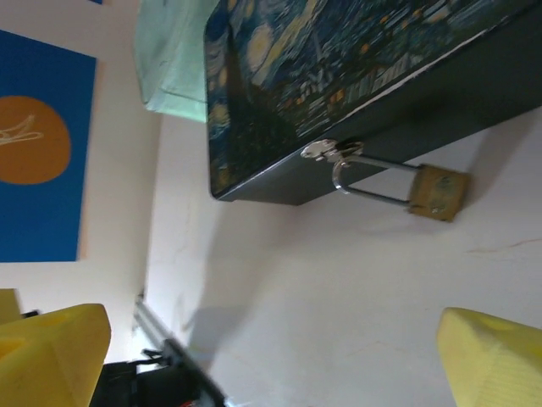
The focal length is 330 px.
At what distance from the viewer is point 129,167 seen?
0.71m

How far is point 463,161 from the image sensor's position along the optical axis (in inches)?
7.59

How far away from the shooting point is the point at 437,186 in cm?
18.6

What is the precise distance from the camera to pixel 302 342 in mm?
292

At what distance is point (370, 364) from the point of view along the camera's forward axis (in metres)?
0.23

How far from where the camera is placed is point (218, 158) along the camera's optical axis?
267 millimetres

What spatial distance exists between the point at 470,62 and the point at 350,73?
51 mm

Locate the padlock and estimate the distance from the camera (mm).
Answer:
(439, 192), 185 mm

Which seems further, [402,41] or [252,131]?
[252,131]

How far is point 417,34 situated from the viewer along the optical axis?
0.421ft

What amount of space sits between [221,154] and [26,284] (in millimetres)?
590

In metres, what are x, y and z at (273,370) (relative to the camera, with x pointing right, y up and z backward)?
(0.004, -0.163, -0.323)

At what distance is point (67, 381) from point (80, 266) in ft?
2.26

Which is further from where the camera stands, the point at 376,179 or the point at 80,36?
the point at 80,36

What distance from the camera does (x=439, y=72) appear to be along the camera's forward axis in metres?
0.13

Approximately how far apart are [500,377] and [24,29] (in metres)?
0.81

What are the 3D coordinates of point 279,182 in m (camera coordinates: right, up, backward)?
(0.007, 0.015, -0.236)

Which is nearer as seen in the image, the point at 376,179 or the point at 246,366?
the point at 376,179

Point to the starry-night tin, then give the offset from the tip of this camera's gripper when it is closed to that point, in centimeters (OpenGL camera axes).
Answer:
[339,59], offset (3.3, 10.4, -6.9)
